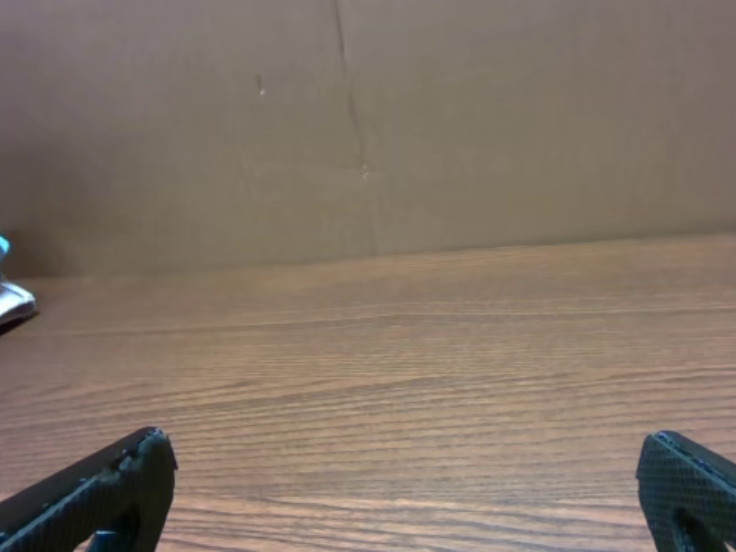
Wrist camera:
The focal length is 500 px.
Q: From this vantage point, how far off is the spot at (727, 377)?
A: 13.8 in.
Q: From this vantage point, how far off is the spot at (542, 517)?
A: 11.0 in.
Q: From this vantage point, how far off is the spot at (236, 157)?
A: 24.2 in.
